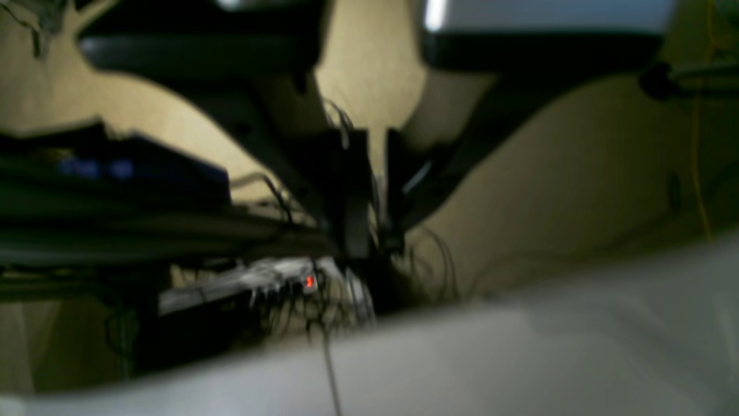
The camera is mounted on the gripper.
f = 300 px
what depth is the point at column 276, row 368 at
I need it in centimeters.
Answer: around 12.2 centimeters
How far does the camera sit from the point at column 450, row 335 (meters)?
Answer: around 0.108 meters
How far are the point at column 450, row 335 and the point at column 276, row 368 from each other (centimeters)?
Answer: around 7.0 centimeters
